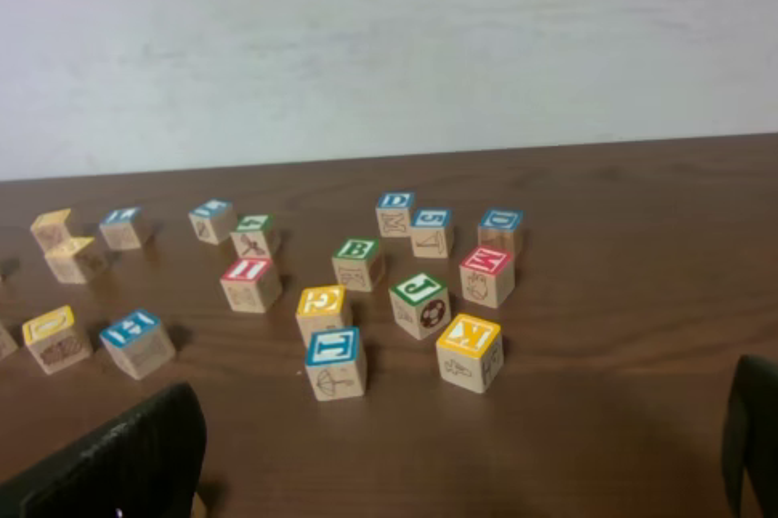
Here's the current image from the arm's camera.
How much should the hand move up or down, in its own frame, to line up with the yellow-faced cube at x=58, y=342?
15.1 centimetres down
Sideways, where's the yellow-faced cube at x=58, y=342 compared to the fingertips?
27.4 centimetres left
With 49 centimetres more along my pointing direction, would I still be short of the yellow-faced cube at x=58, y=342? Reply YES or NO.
NO
